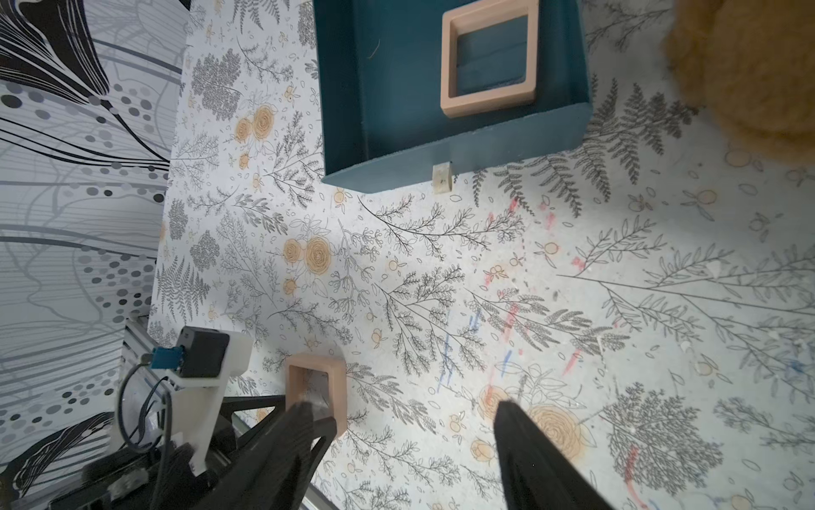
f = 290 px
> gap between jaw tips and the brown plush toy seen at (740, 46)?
20.3 centimeters
